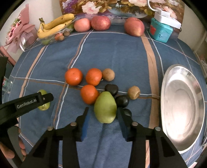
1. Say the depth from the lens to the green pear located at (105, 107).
4.6 inches
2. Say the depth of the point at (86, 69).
7.0 inches
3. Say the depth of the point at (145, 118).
5.1 inches
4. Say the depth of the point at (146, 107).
5.4 inches
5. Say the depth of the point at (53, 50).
9.0 inches
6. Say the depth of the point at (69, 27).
9.0 inches
